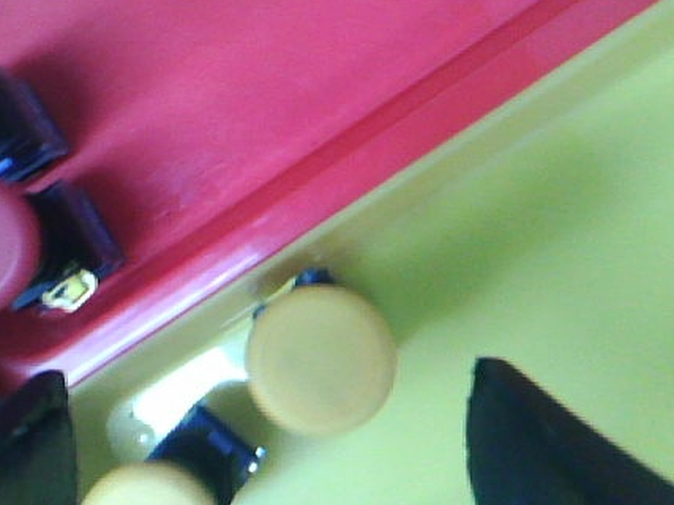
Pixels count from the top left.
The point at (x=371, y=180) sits 24.1 cm from the camera.
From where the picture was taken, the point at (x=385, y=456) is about 27.2 cm away.
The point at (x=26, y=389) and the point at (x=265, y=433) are 17.5 cm apart.
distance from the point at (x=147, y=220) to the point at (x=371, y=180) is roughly 8.3 cm
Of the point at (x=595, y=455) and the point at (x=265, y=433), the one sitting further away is the point at (x=265, y=433).
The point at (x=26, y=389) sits 10.3 cm from the camera.
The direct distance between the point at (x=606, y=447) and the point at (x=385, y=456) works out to 18.6 cm.
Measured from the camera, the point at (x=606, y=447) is 9.3 cm away.
